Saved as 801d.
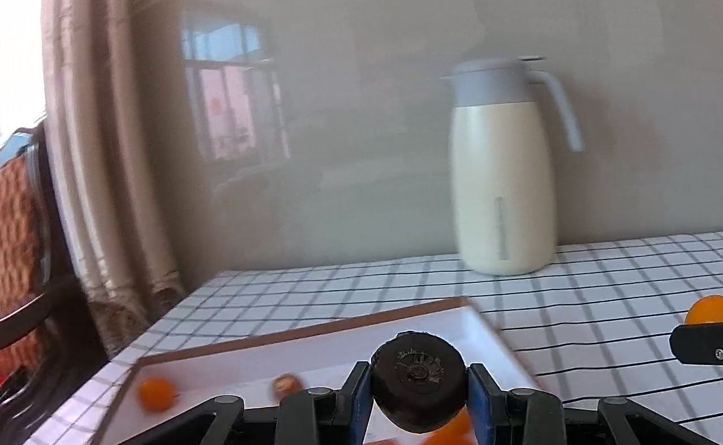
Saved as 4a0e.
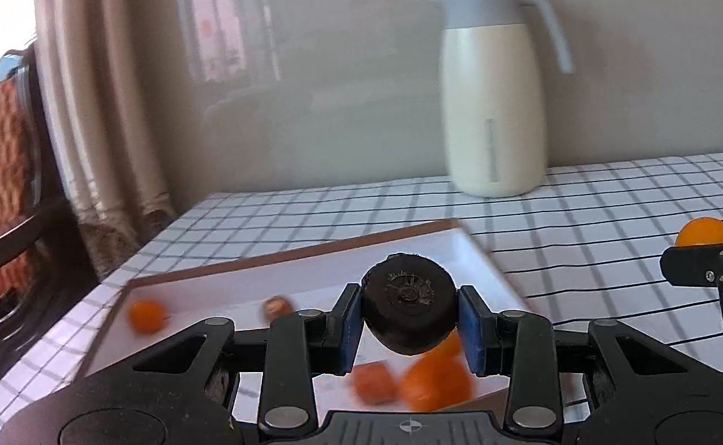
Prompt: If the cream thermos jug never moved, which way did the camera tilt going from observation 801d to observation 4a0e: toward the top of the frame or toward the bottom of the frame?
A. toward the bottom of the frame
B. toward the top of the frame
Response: A

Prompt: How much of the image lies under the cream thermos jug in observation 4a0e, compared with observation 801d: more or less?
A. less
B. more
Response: B

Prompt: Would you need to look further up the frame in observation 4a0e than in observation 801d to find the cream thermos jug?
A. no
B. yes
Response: B

